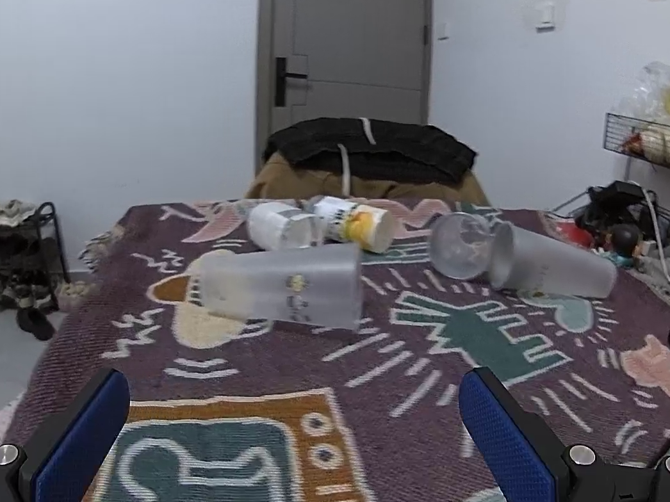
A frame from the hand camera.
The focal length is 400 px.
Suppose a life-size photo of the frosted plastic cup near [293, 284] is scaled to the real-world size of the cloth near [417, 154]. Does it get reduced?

no

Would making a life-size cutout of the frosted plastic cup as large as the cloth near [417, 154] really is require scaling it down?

no

